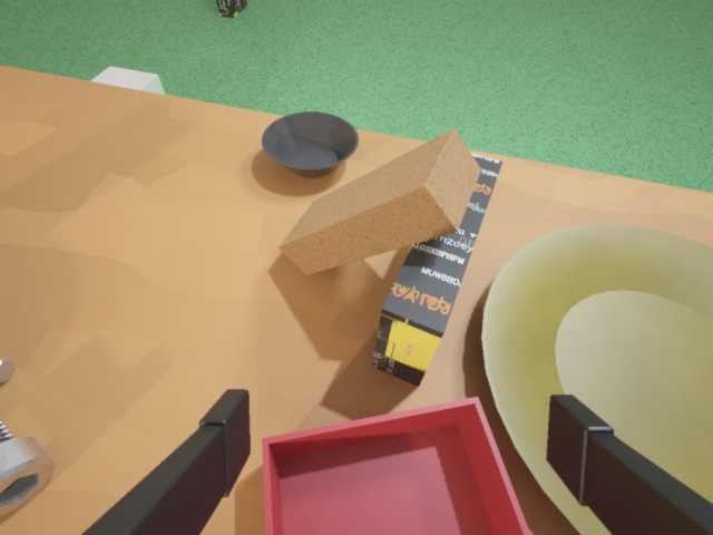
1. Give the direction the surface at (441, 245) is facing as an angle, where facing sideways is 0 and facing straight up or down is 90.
90°
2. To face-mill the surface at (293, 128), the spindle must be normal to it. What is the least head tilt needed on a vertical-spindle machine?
53°
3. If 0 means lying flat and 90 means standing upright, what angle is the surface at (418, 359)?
90°
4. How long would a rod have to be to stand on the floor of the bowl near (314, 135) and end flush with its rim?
2.2 centimetres
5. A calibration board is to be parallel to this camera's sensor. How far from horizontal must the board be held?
37°
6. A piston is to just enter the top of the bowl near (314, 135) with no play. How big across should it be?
7.9 centimetres
